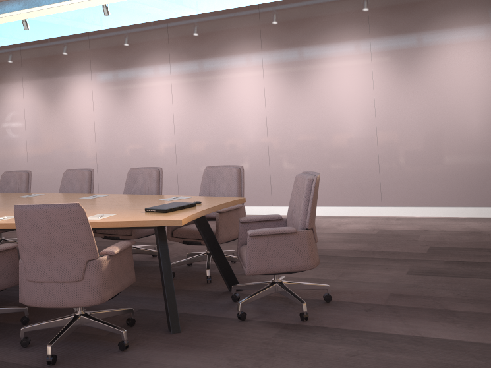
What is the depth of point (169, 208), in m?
4.33
